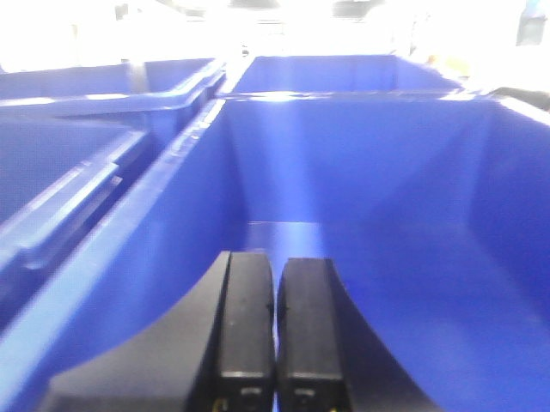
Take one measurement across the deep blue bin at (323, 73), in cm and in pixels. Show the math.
True span ≈ 32.6 cm
Opposite edges: (232, 76), (437, 71)
Span in the image = √((437 - 232)² + (76 - 71)²) = 205 px
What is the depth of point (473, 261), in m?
0.472
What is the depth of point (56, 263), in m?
0.235
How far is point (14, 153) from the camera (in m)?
0.437
